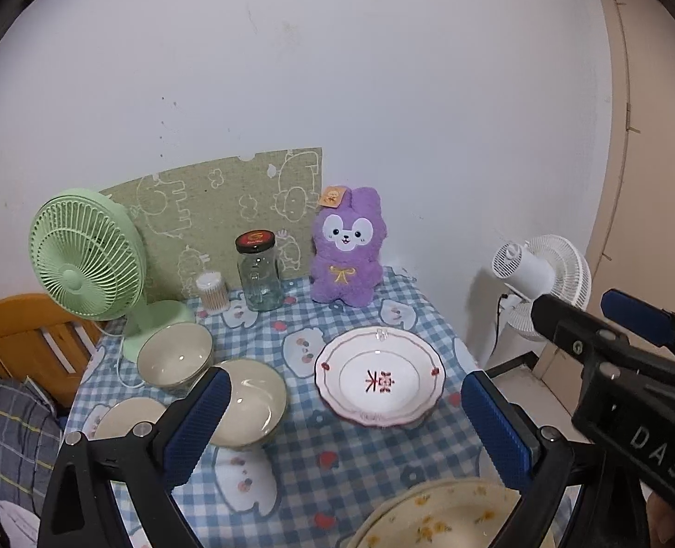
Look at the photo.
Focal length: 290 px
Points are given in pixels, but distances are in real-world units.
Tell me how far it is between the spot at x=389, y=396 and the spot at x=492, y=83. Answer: 701 mm
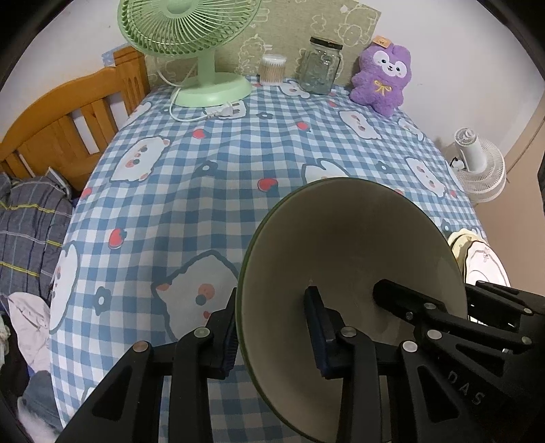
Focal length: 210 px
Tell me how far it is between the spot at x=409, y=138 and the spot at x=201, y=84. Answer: 461 mm
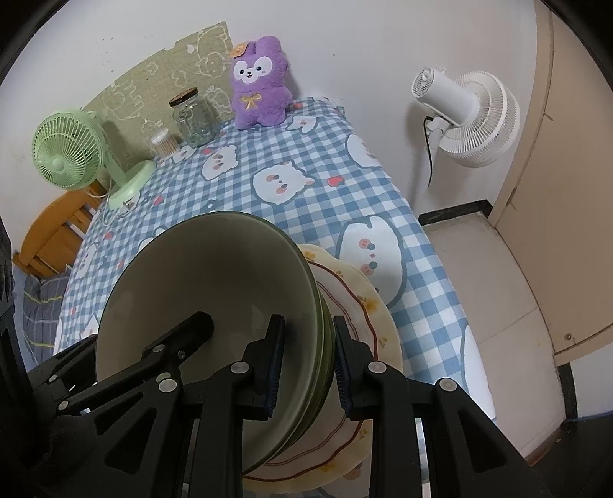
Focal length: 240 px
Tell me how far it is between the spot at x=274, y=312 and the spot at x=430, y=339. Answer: 144 mm
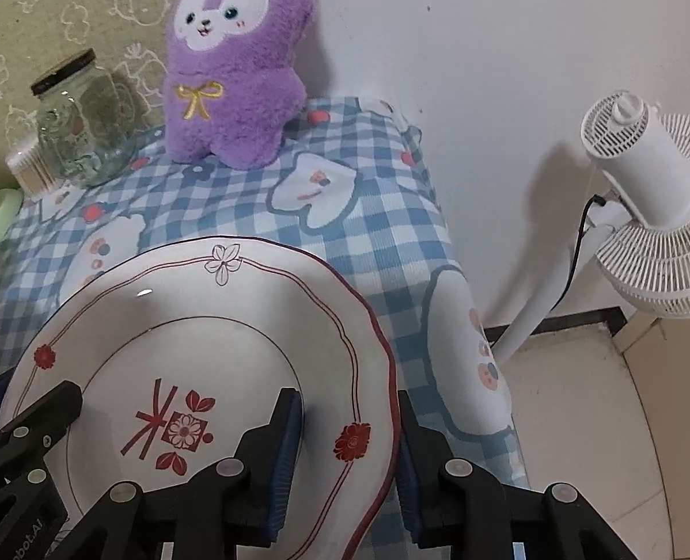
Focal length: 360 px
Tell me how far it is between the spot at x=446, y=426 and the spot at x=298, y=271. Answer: 100 mm
